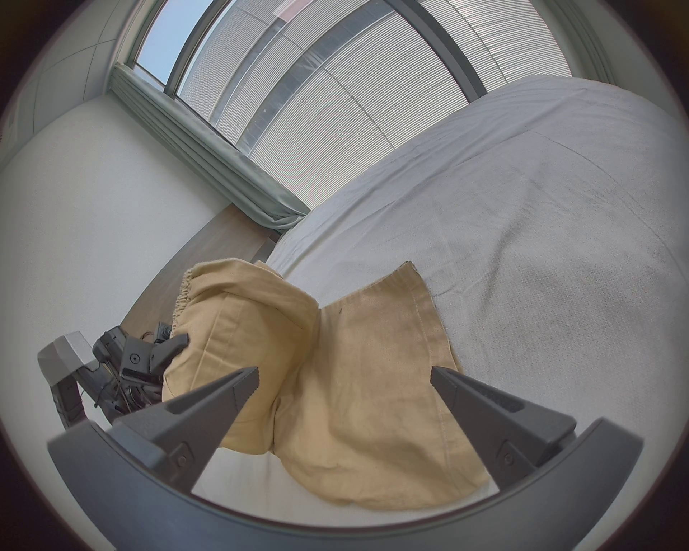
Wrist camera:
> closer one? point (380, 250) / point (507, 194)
point (507, 194)
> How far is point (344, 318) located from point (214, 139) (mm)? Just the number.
1456
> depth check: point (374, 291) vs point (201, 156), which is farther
point (201, 156)
